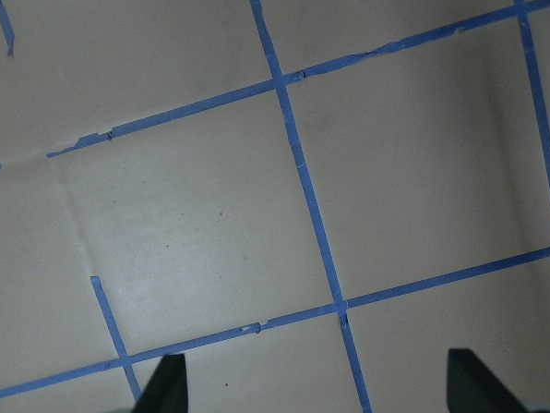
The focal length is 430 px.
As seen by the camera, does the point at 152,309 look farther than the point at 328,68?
Yes

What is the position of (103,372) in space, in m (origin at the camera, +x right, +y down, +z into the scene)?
(-0.193, 0.187, 0.486)

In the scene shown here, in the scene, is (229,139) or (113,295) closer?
(229,139)

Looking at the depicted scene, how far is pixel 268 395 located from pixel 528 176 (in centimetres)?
36.0

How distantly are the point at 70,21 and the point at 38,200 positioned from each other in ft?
0.608

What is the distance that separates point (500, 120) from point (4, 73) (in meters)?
0.498

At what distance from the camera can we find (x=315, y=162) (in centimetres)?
43.4

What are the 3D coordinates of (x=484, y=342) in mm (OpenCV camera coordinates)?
(225, 145, 455)

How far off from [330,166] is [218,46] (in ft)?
0.531

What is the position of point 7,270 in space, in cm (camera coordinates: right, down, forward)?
(-29.1, 7.0, 47.2)

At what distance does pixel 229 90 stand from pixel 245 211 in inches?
4.83

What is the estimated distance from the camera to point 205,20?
0.417 metres

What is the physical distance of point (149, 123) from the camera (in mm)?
437

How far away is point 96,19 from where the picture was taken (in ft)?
1.387

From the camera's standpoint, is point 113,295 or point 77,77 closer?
point 77,77

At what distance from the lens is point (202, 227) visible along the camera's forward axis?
1.482ft

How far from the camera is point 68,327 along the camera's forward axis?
47.9 centimetres

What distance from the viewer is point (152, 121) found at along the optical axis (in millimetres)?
436

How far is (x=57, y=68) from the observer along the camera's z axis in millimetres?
433

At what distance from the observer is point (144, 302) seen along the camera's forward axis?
0.469 meters

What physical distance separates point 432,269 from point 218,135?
0.856ft
